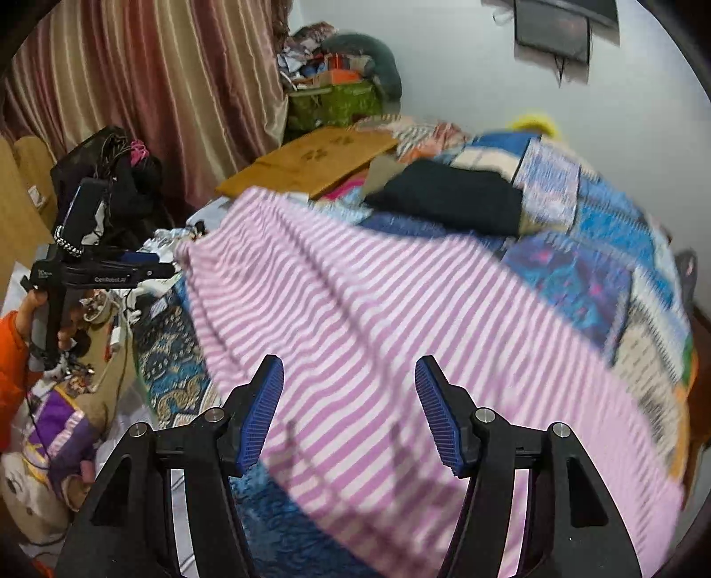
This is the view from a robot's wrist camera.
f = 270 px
Need the camera-distance difference: the point at (241, 270) minus the striped pants at (400, 338). [centimeters]
6.5
Quick one: depth of the point at (444, 368)? [centimeters]
19.5
the depth at the point at (133, 312)? [centimeters]
44.3
Say whether the point at (167, 99) is located less than 210 centimetres from the camera that shot this. (Y/N)
Y
